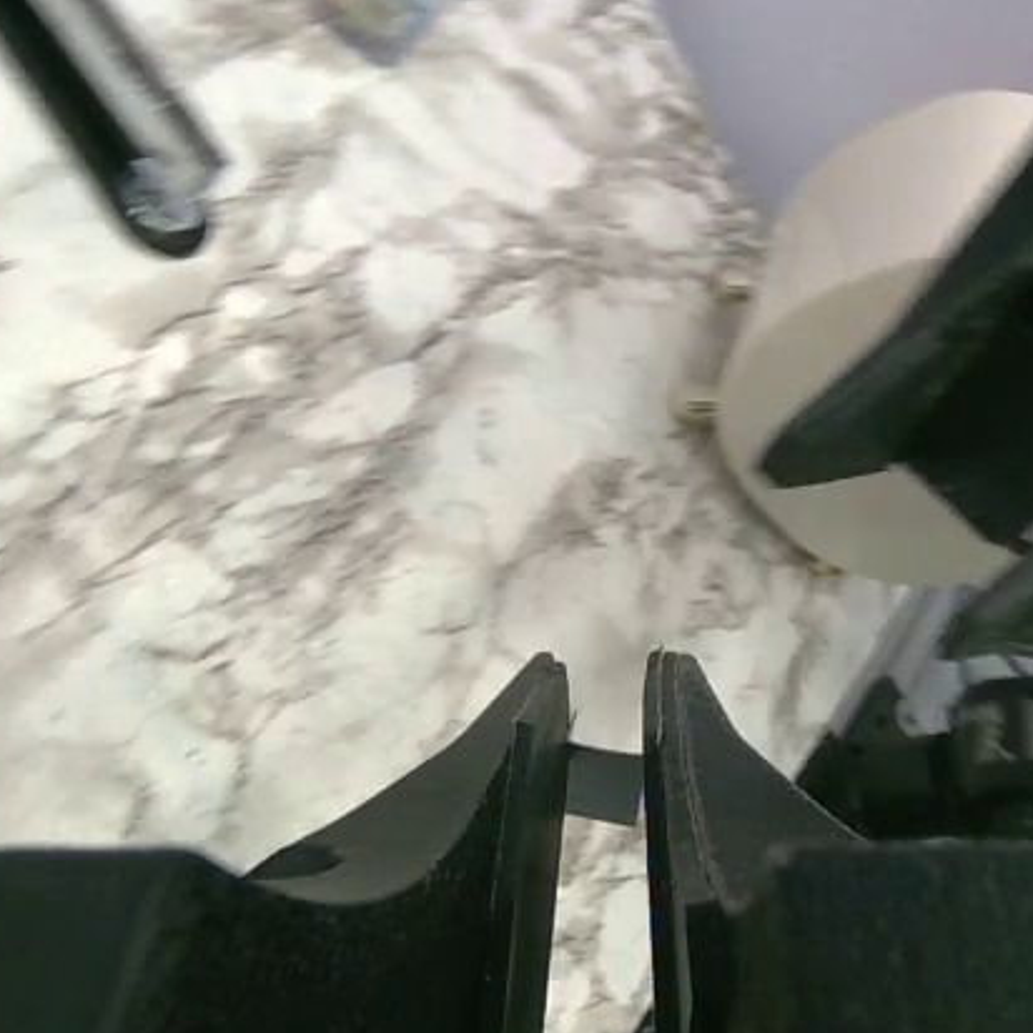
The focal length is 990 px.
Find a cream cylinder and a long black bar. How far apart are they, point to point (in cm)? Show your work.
Cream cylinder: pixel (813, 314), depth ≈ 49.3 cm
Long black bar: pixel (83, 76), depth ≈ 33.9 cm
Gap in the image plane ≈ 28.3 cm
Depth gap = 49.3 - 33.9 = 15.4 cm
Total distance = √(gap in the image plane² + depth gap²) = √(28.3² + 15.4²) = 32.2 cm
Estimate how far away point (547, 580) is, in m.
0.47
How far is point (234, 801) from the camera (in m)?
0.32
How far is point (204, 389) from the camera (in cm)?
35.8
